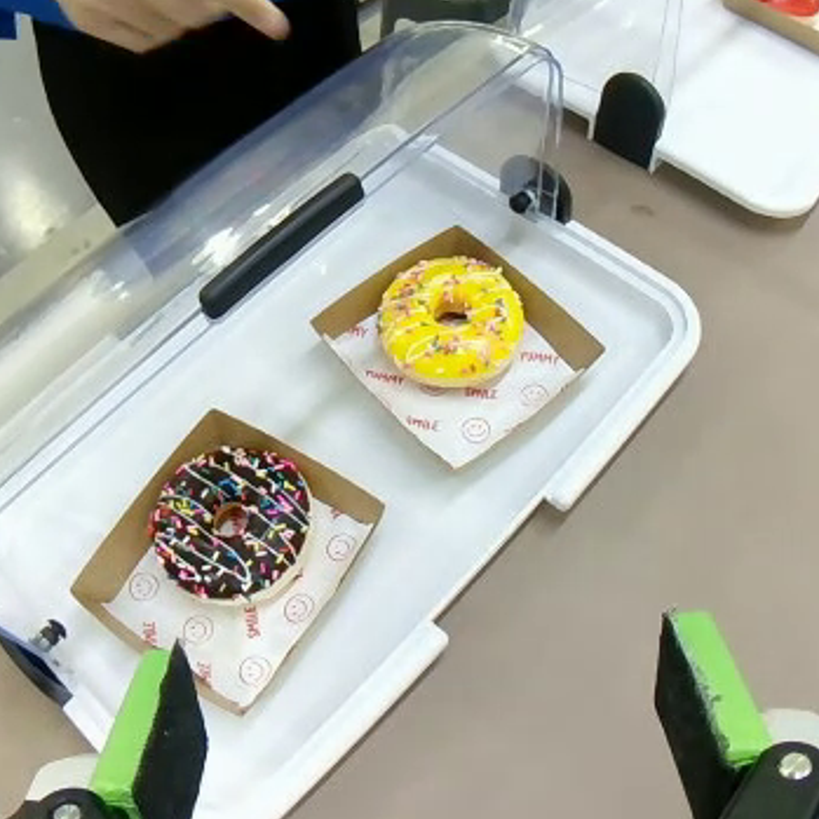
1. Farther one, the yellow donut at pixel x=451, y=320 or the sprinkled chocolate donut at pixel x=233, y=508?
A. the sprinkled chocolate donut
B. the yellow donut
B.
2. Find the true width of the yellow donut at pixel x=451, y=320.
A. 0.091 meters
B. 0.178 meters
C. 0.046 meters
A.
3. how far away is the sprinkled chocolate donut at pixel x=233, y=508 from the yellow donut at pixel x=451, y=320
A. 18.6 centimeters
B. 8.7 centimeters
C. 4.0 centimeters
A.
